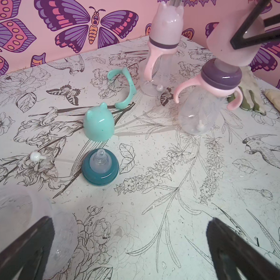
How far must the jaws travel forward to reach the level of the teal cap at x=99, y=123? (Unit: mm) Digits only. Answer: 224
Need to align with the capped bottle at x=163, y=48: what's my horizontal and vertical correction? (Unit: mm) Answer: right 71 / up 94
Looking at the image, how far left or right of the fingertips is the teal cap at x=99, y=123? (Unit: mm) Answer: left 62
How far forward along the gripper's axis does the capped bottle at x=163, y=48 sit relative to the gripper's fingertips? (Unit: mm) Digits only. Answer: 315
